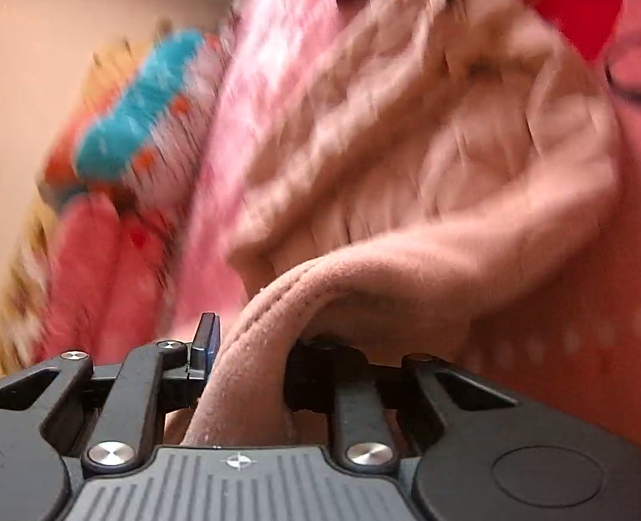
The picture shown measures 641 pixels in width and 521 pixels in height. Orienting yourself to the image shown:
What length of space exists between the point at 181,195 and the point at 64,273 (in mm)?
372

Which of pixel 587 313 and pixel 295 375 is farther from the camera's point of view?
pixel 587 313

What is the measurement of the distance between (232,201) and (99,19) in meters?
1.899

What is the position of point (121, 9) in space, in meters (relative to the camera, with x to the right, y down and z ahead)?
(-1.052, -1.369, 1.938)

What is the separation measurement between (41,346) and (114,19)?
6.163ft

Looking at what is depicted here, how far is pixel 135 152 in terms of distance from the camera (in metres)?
0.998

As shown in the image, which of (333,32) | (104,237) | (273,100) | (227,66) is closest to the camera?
(333,32)

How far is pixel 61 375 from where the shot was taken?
0.073 m

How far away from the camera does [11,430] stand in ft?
0.171

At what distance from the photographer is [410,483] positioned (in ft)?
0.190

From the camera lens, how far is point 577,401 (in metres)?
0.136

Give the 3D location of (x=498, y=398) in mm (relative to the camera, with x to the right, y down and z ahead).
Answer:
(35, 27, 77)

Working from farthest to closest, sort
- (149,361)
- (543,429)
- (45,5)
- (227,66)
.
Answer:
(45,5)
(227,66)
(149,361)
(543,429)

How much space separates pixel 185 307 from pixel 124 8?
1.994m

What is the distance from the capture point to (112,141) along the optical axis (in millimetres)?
998

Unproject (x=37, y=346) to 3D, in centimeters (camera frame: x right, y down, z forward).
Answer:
(-62.2, 20.8, 82.8)

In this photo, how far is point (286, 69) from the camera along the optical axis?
1.974 feet

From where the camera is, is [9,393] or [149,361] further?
[149,361]

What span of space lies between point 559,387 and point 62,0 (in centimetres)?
261.0

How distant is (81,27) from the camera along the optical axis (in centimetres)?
178.4

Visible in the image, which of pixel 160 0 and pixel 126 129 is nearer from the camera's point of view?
pixel 126 129

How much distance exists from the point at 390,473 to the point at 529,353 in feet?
0.415

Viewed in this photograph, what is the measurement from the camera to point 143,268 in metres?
0.990
